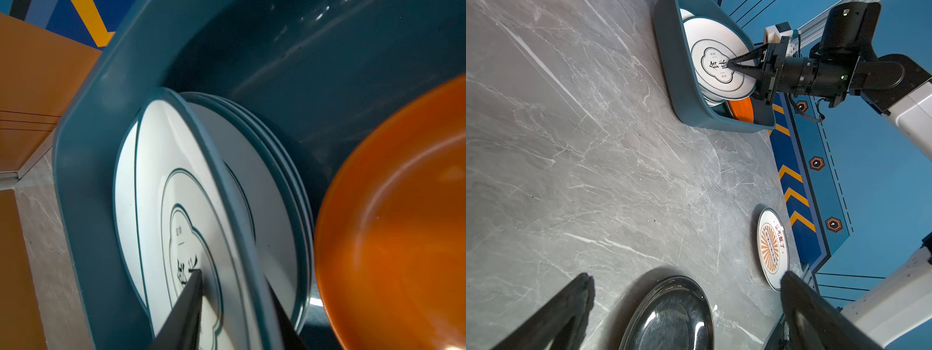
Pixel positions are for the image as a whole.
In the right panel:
### To point the jaws dead-on at the black plate @ (x=672, y=315), how much should they move horizontally and vertically in the gripper's own frame? Measure in inches.
left 1 in; down 7 in

### How far ahead along the tool axis is the black plate @ (x=672, y=315) from the TCP? Measure in inches.
3 in

